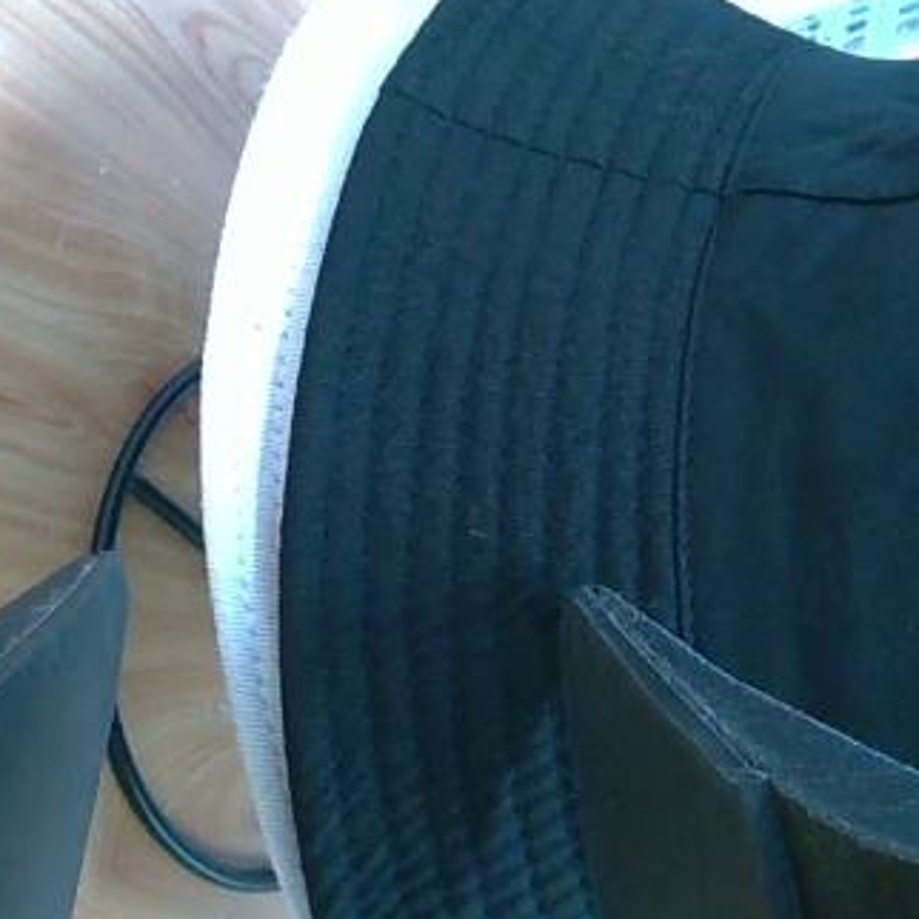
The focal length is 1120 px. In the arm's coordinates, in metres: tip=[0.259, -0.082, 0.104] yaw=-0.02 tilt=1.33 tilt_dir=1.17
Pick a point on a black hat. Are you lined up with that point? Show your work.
Black hat: pixel (826, 355)
Going straight down, the gripper lands at: (321, 597)
Gap right in the image: about 0.029 m
Gap up in the image: about 0.033 m
Image right, in the arm's axes = (cos(yaw), sin(yaw)) = (cos(-0.02), sin(-0.02)) = (1.000, -0.020)
Image up, in the arm's axes = (-sin(yaw), cos(yaw)) = (0.020, 1.000)
Move = gap right * image right + gap up * image up = 0.029 * (1.000, -0.020) + 0.033 * (0.020, 1.000) = (0.030, 0.032) m
Goal = tip + move = (0.259, -0.082) + (0.030, 0.032) = (0.289, -0.050) m
Length of the move = sqrt(0.030^2 + 0.032^2) = 0.044 m
Lined up (within 0.02 m)? 0.044 >= 0.02, so no
